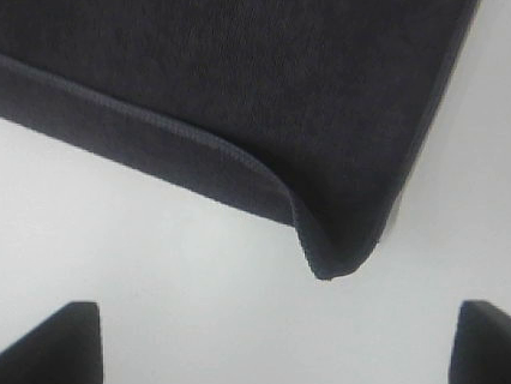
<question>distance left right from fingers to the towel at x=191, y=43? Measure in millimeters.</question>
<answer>left by 41</answer>
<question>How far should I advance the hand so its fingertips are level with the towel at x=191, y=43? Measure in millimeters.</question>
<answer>229</answer>
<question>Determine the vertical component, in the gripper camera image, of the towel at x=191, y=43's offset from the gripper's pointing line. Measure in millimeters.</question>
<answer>up by 30</answer>
